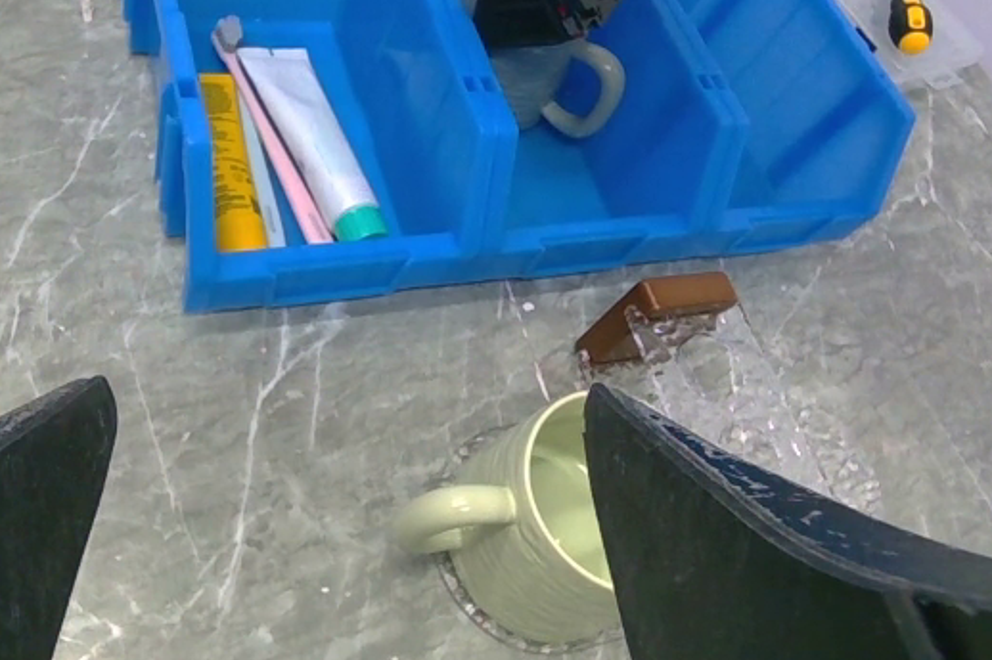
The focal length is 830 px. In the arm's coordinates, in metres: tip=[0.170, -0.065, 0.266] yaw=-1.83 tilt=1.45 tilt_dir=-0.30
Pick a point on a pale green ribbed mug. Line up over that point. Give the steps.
Pale green ribbed mug: at (514, 527)
Going straight down, the gripper lands at: (192, 644)
Error right in the picture ≈ 0.119 m
Error up in the picture ≈ 0.041 m
Picture right, in the arm's axes = (cos(yaw), sin(yaw)) = (cos(-1.83), sin(-1.83)) = (-0.256, -0.967)
Picture up, in the arm's axes = (-sin(yaw), cos(yaw)) = (0.967, -0.256)
Move = error right · picture right + error up · picture up = 0.119 · (-0.256, -0.967) + 0.041 · (0.967, -0.256) = (0.009, -0.126) m
Goal = tip + move = (0.170, -0.065) + (0.009, -0.126) = (0.179, -0.191) m
Length of the move = √(0.009² + (-0.126)²) = 0.126 m
Lined up before the move (within 0.02 m)? 0.126 ≥ 0.02, so no
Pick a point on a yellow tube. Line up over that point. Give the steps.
Yellow tube: at (236, 213)
Going straight down, the gripper lands at: (192, 644)
Error right in the picture ≈ -0.008 m, after correcting for the viewing angle (in raw pixels, the point is right of the landing spot)
Error up in the picture ≈ 0.208 m
Picture right, in the arm's axes = (cos(yaw), sin(yaw)) = (cos(-1.83), sin(-1.83)) = (-0.256, -0.967)
Picture up, in the arm's axes = (-sin(yaw), cos(yaw)) = (0.967, -0.256)
Move = error right · picture right + error up · picture up = -0.008 · (-0.256, -0.967) + 0.208 · (0.967, -0.256) = (0.203, -0.046) m
Goal = tip + move = (0.170, -0.065) + (0.203, -0.046) = (0.373, -0.111) m
Length of the move = √(0.203² + (-0.046)²) = 0.208 m
Lined up before the move (within 0.02 m)? 0.208 ≥ 0.02, so no
